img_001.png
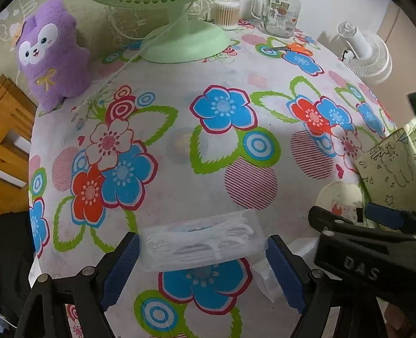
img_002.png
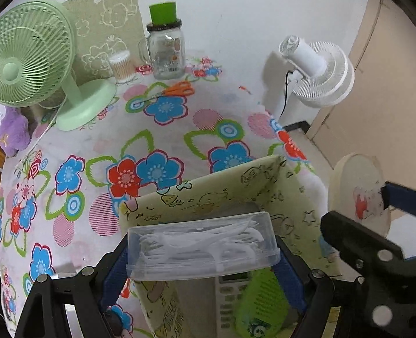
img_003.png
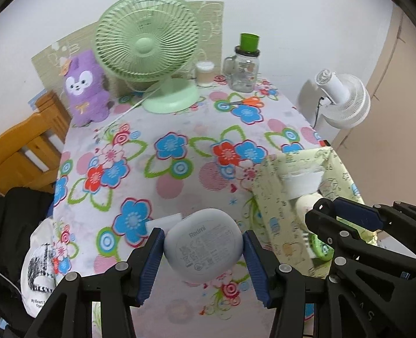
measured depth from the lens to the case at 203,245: 102 mm.
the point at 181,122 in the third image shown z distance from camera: 437 mm.
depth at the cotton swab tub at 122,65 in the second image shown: 337 mm.
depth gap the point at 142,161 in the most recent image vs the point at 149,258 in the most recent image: 288 mm.
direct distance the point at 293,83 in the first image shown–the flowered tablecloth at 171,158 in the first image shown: 221 mm.
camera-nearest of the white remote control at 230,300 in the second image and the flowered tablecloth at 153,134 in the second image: The white remote control.
